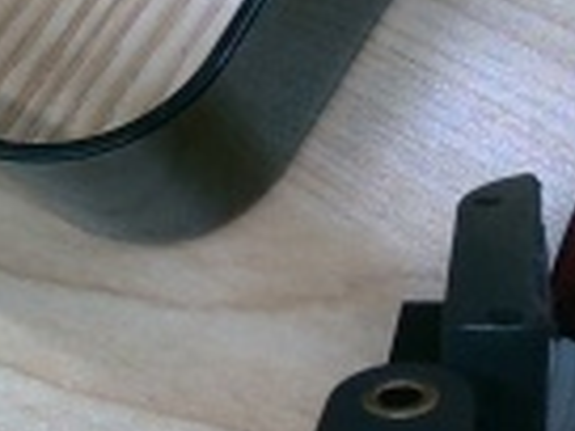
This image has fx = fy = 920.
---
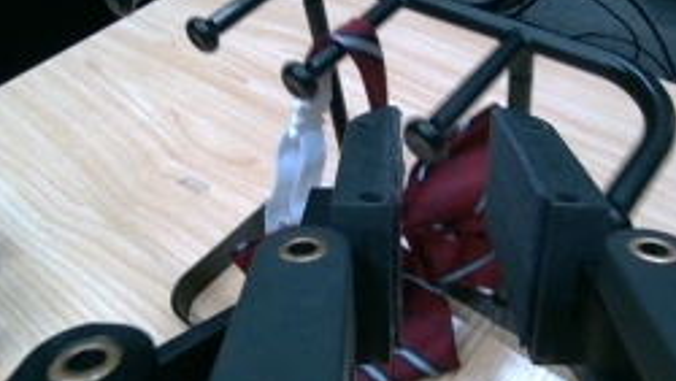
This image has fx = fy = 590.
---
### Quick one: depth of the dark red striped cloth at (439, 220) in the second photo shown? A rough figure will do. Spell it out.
twenty-four centimetres

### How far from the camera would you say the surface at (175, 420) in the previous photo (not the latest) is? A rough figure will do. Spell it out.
twelve centimetres

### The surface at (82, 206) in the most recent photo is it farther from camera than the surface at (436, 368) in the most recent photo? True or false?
true

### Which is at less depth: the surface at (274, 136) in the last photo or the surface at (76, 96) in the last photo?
the surface at (274, 136) in the last photo

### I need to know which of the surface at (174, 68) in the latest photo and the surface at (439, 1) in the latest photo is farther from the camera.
the surface at (174, 68) in the latest photo

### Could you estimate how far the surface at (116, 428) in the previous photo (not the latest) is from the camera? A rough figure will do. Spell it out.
twelve centimetres

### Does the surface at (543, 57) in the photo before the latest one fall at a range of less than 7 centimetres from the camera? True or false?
false

